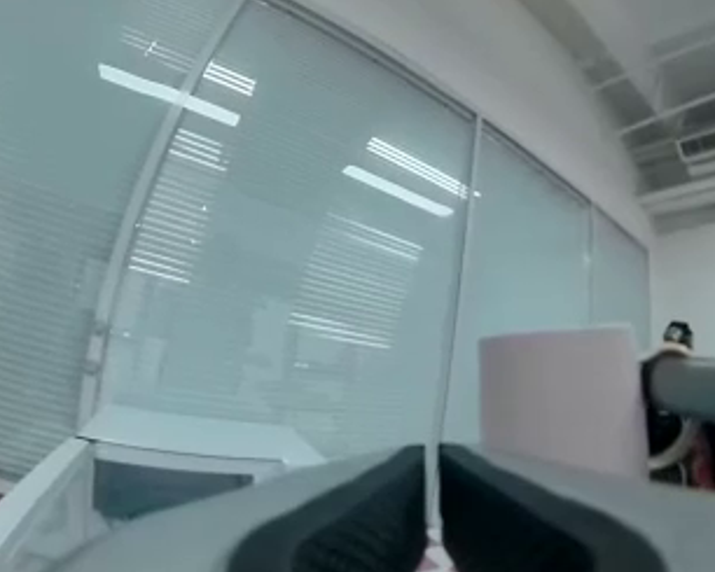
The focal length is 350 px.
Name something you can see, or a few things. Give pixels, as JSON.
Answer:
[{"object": "cup", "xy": [566, 400]}]

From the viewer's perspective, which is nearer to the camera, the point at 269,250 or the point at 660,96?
the point at 269,250

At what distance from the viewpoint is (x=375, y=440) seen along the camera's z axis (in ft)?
4.190

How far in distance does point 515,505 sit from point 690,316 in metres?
3.938

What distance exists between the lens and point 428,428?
1394 mm

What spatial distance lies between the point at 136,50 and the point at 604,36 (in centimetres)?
301.0

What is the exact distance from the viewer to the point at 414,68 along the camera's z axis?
59.03 inches

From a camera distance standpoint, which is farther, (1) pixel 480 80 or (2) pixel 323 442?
(1) pixel 480 80

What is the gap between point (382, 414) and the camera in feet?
4.262

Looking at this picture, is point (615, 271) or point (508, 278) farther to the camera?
point (615, 271)

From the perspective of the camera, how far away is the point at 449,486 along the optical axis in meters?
0.095

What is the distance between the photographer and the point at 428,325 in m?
1.430

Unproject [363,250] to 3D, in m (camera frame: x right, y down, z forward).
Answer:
(0.021, -0.132, 1.321)

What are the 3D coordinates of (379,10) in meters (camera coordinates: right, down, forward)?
(0.067, -1.331, 1.437)

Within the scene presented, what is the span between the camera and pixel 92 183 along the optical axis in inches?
35.84

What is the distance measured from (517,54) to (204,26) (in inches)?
75.85

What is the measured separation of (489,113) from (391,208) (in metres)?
0.933

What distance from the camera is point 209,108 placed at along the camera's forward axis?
1086mm
